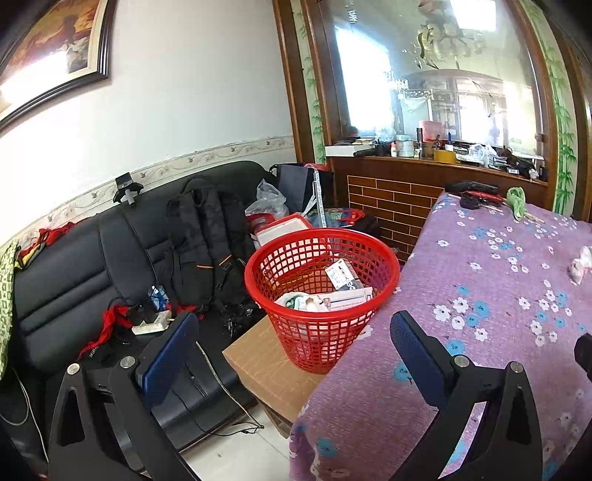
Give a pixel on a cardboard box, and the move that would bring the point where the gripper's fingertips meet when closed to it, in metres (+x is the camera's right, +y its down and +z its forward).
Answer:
[272, 364], offset (-0.039, 0.172, 0.228)

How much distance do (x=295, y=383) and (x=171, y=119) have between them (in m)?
1.34

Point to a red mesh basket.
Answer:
(321, 292)

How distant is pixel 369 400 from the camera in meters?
0.15

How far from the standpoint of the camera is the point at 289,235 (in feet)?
1.24

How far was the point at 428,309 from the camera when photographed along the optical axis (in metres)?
0.23

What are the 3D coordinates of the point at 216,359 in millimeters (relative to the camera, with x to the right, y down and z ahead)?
(-232, 335, 589)

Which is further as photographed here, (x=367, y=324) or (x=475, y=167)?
(x=475, y=167)

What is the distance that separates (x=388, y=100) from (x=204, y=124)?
1.08m

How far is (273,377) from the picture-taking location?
0.34 meters

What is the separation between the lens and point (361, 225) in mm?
1051

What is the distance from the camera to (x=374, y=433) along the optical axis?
123 millimetres

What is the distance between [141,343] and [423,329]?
857mm

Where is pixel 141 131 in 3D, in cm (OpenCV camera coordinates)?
(-81.4, -60.9, 89.7)

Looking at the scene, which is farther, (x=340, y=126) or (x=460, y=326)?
(x=340, y=126)

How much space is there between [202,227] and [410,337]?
2.664 ft

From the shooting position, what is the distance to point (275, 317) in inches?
10.42

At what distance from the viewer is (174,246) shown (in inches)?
32.09
